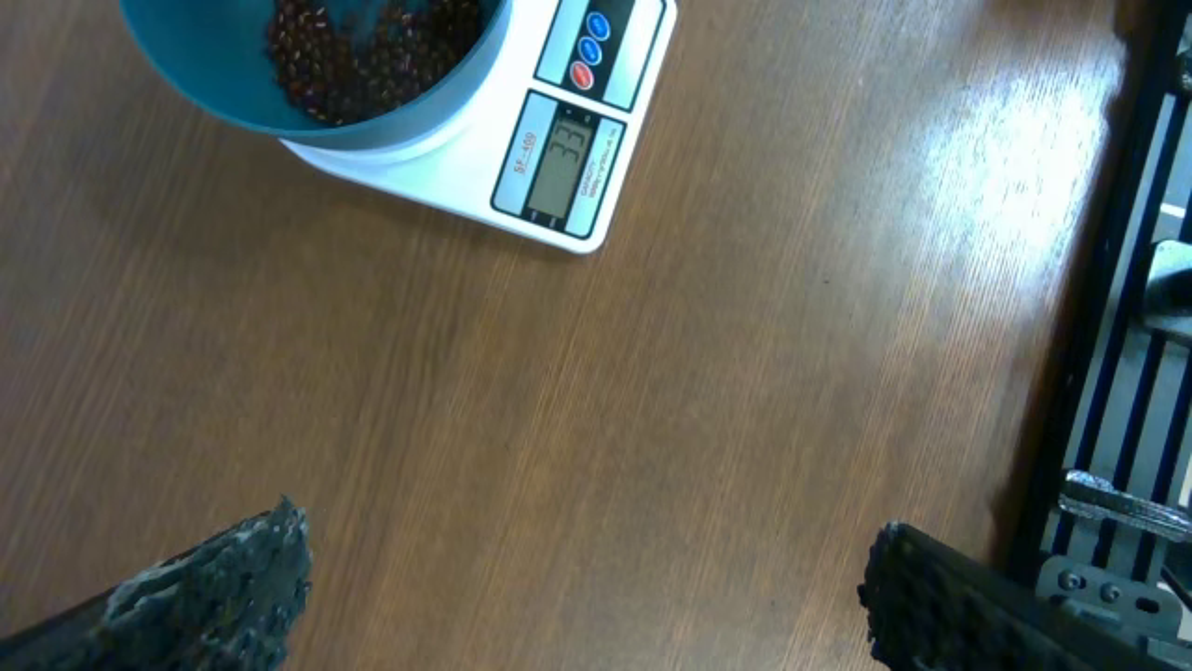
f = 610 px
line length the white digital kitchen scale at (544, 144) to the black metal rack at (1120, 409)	12.9 in
